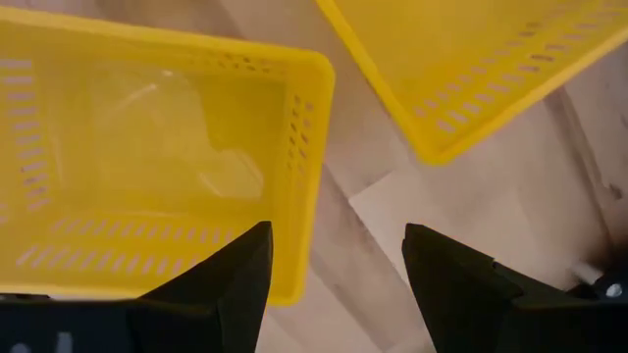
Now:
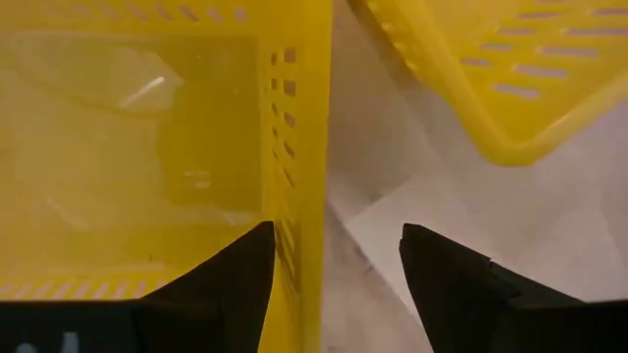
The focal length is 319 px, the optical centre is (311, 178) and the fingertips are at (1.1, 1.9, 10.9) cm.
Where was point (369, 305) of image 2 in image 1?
[365, 257]
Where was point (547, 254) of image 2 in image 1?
[482, 227]
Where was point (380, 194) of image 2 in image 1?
[371, 181]
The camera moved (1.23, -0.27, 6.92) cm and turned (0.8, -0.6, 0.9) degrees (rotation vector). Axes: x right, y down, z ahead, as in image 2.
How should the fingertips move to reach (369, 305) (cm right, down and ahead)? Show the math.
Match in image 1: (365, 257)
Lens distortion: small
Corrected for the turn = (365, 257) rotated by (-0.8, 0.6, -0.9) degrees = (370, 261)
Disparity in y = 261 - 305 = -44 px
Pixels from centre = 261 - 178 = 83 px
Depth = (focal length * move down - pixels from centre * move ahead) / disparity = (319 * (-0.27) - 83 * 6.92) / (-44) = (-86.13 - 574.36) / (-44) = -660.49 / (-44) = 15.0 cm
Right of the camera = (x - centre x) * depth / focal length = (369 - 311) * 15.0 / 319 = 2.7 cm
Down from the camera = (y - centre y) * depth / focal length = (305 - 178) * 15.0 / 319 = 6.0 cm
Offset = (right, down, depth) - fingertips = (2.7, 6.0, 15.0) - (1.1, 1.9, 10.9) = (1.6, 4.1, 4.1) cm
Between the fingers? no
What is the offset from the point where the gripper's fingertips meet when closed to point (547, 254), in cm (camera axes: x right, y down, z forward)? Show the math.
Match in image 1: (482, 227)
Lens distortion: small
Corrected for the turn = (482, 227) rotated by (-0.8, 0.6, -0.9) degrees = (487, 229)
Disparity in x = 487 - 547 = -60 px
Pixels from centre = 487 - 311 = 176 px
Depth = (focal length * move right - pixels from centre * move ahead) / disparity = (319 * 1.23 - 176 * 6.92) / (-60) = (392.37 - 1217.92) / (-60) = -825.55 / (-60) = 13.8 cm
Right of the camera = (x - centre x) * depth / focal length = (547 - 311) * 13.8 / 319 = 10.2 cm
Down from the camera = (y - centre y) * depth / focal length = (254 - 178) * 13.8 / 319 = 3.3 cm
Offset = (right, down, depth) - fingertips = (10.2, 3.3, 13.8) - (1.1, 1.9, 10.9) = (9.1, 1.4, 2.9) cm
Between the fingers? no
